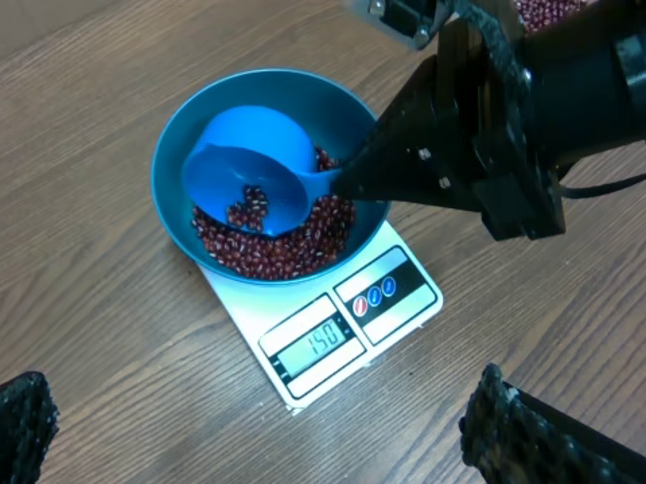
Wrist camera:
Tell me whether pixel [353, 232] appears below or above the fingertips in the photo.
Above.
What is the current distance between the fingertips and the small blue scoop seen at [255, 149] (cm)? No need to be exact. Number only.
18
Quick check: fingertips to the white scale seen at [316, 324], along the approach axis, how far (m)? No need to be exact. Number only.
0.21
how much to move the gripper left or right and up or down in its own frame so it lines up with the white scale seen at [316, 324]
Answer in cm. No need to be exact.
right: 4, down: 14
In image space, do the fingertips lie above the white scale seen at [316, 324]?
No.
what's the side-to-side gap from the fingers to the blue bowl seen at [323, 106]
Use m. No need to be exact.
right: 0.04
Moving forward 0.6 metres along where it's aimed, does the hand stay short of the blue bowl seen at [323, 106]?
No.
